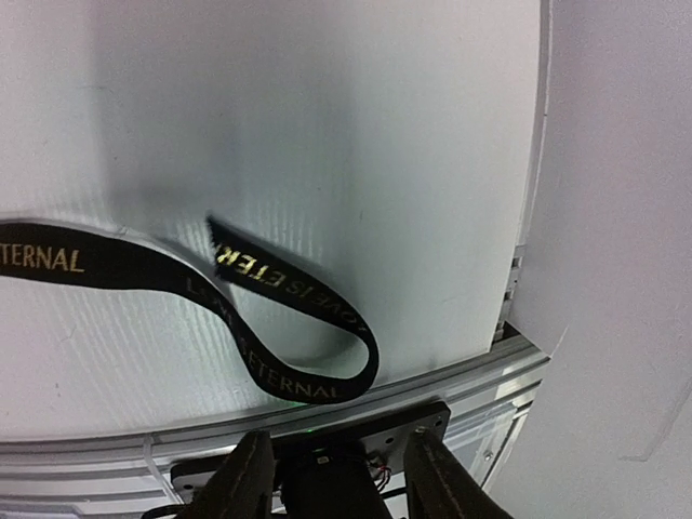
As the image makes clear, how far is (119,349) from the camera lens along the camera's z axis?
16.7 cm

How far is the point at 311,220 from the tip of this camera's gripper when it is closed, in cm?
10.7

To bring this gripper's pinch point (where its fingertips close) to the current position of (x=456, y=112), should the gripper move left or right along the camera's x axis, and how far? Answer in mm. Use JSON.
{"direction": "right", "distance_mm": 58}

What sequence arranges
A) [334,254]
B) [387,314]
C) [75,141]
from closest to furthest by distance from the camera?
[75,141]
[334,254]
[387,314]

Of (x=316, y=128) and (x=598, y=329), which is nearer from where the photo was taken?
(x=316, y=128)

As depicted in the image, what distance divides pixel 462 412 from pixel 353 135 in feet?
0.747

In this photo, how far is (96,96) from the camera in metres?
0.118

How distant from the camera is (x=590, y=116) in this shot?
0.172m

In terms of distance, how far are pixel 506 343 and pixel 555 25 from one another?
0.758 feet

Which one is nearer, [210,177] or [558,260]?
[210,177]

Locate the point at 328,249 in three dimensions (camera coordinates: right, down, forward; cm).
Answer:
(-0.5, -0.5, 18.2)

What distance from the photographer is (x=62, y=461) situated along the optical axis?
0.173 meters

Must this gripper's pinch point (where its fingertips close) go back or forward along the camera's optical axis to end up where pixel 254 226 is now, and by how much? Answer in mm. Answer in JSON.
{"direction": "forward", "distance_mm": 71}

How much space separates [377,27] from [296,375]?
18.4cm

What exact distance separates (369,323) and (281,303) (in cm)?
5.5

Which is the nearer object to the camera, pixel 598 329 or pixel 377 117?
pixel 377 117

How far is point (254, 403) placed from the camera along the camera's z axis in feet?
0.692

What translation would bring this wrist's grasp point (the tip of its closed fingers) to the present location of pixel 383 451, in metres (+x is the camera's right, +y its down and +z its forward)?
(0.031, 0.089, 0.154)

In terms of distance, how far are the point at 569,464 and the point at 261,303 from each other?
0.268m

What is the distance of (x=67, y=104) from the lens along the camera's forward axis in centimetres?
11.4

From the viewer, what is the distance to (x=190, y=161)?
14.3 cm

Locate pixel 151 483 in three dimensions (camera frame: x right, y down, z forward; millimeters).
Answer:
(-126, 152, 200)

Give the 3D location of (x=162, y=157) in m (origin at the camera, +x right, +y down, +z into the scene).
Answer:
(-0.072, -0.042, 0.138)

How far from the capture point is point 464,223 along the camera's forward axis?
0.667 ft

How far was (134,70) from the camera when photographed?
11.9 cm

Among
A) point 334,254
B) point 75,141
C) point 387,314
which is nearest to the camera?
point 75,141

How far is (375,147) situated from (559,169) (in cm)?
12.7
